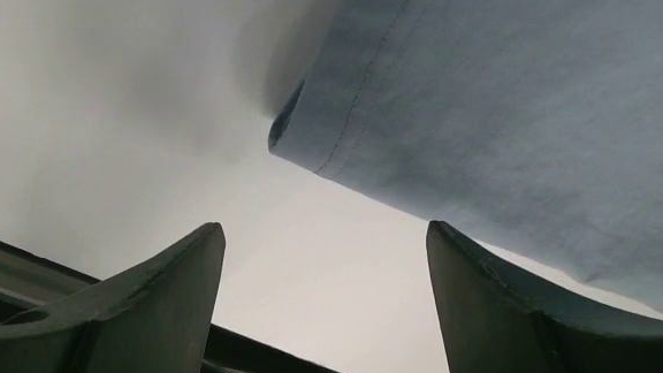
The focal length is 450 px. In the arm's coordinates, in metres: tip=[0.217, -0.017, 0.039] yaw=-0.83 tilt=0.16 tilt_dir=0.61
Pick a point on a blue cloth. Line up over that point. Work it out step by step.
Blue cloth: at (497, 89)
Going straight down, the gripper lands at: (316, 169)
Offset right in the image ≈ 0.060 m
Offset up in the image ≈ 0.035 m
Image right, in the arm's axes = (cos(yaw), sin(yaw)) = (cos(-0.83), sin(-0.83)) = (0.675, -0.738)
Image up, in the arm's axes = (-sin(yaw), cos(yaw)) = (0.738, 0.675)
Move = offset right × image right + offset up × image up = 0.060 × (0.675, -0.738) + 0.035 × (0.738, 0.675) = (0.066, -0.021) m
New position = tip + move = (0.217, -0.017) + (0.066, -0.021) = (0.283, -0.038) m
Distance to move = √(0.066² + (-0.021)²) = 0.069 m
Lined up before moving (within 0.02 m)? 0.069 ≥ 0.02, so no
